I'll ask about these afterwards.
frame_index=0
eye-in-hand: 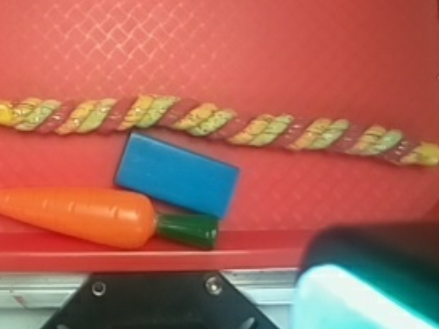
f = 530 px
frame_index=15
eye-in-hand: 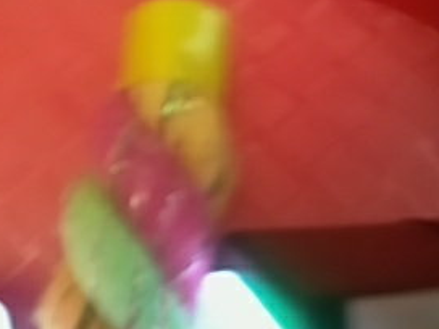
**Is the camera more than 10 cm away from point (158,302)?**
no

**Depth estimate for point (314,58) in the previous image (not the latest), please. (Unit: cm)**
around 31.8 cm

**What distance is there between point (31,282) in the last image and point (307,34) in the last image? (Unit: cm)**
around 5.4 cm

